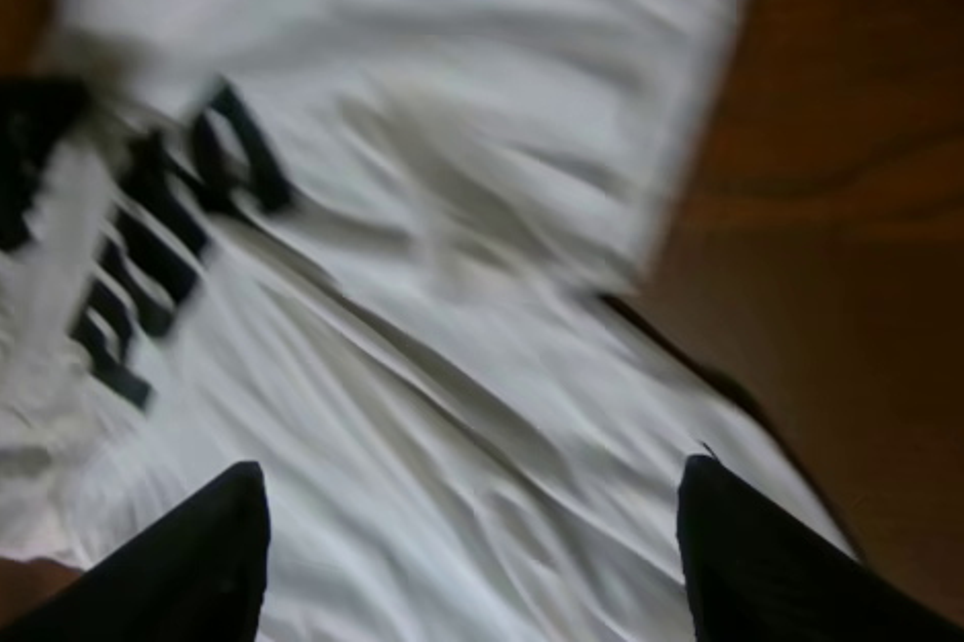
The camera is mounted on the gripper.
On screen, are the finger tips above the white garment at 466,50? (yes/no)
no
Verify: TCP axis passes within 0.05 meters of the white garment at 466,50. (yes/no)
yes
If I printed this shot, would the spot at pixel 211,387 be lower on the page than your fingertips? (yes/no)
no
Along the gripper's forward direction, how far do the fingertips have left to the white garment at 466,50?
about 9.3 inches
